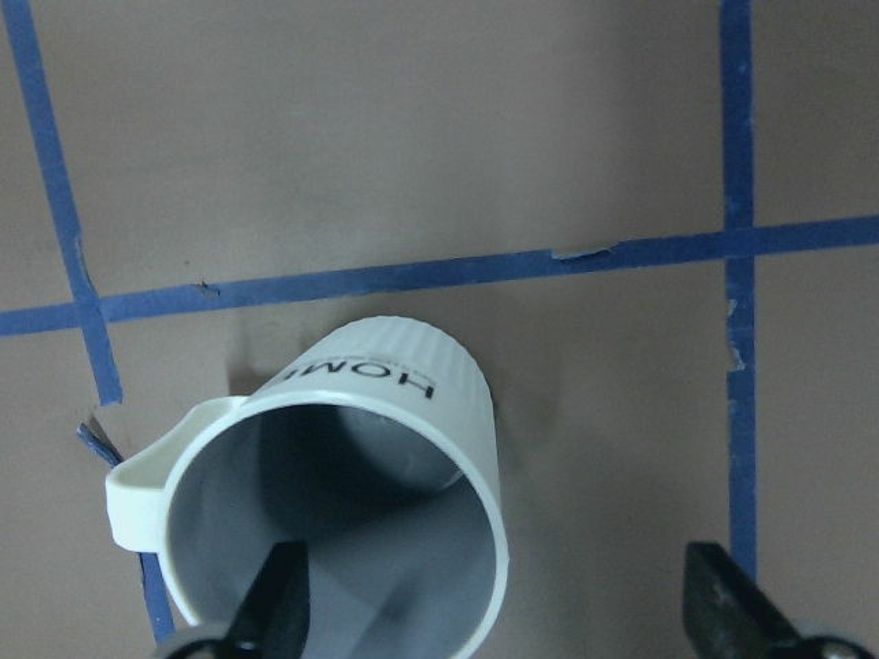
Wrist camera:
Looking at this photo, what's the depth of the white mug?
about 0.247 metres

